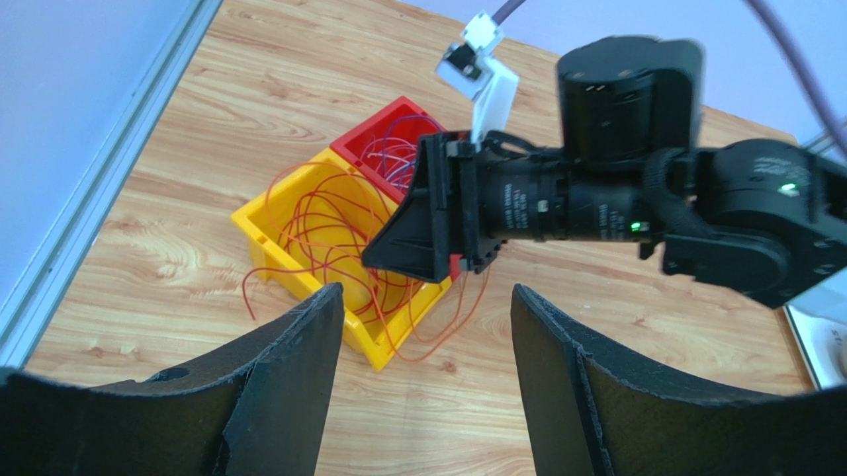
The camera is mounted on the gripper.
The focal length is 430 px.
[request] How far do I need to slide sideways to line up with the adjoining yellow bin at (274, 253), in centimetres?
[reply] left by 12.7 cm
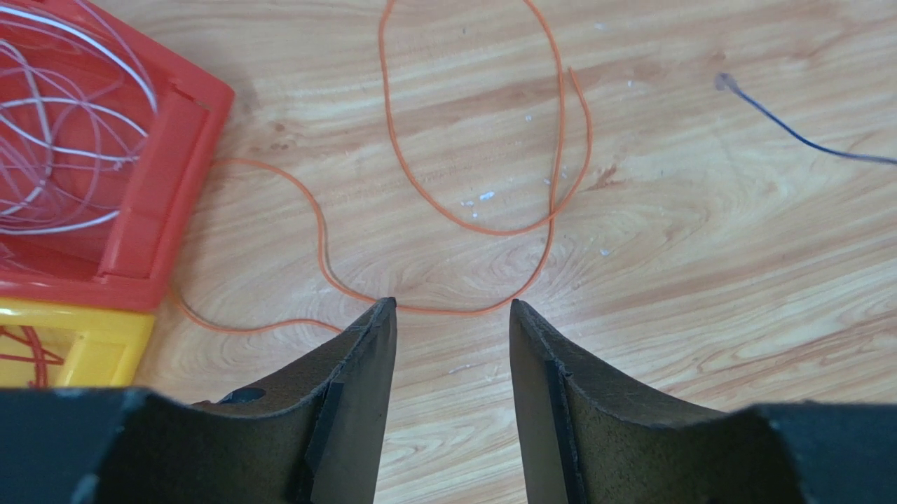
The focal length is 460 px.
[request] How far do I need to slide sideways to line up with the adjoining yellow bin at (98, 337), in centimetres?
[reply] left by 16.3 cm
